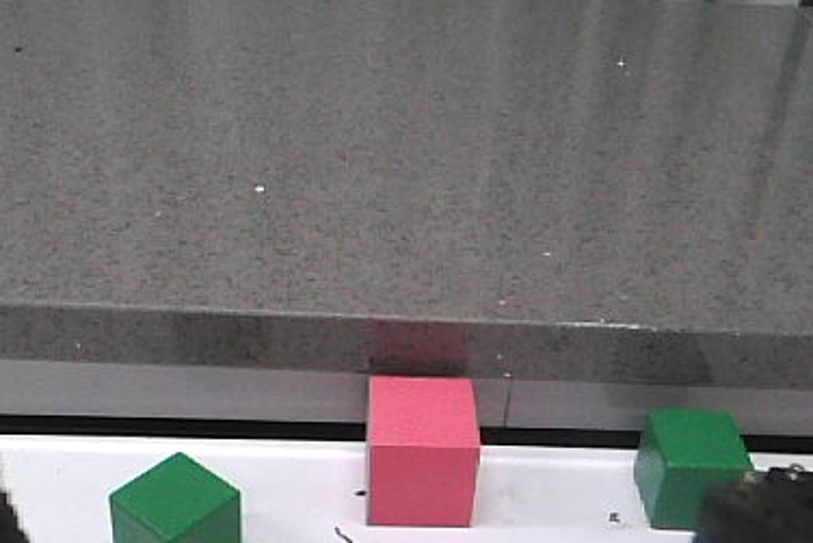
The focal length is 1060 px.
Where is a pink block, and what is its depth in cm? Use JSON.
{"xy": [422, 418], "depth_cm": 58.0}
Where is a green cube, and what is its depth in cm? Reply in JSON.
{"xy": [176, 518], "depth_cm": 52.5}
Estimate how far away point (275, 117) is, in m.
0.824
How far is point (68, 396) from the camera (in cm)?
64.0
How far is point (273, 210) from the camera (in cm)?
69.8
